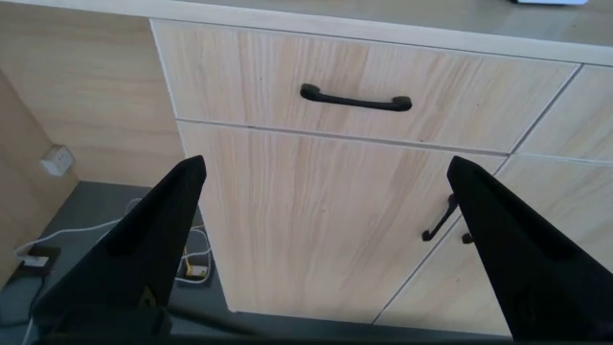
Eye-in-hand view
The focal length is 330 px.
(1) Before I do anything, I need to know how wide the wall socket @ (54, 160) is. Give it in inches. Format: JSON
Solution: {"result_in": 3.9}
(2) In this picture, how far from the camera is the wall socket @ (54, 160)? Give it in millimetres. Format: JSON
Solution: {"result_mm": 1141}
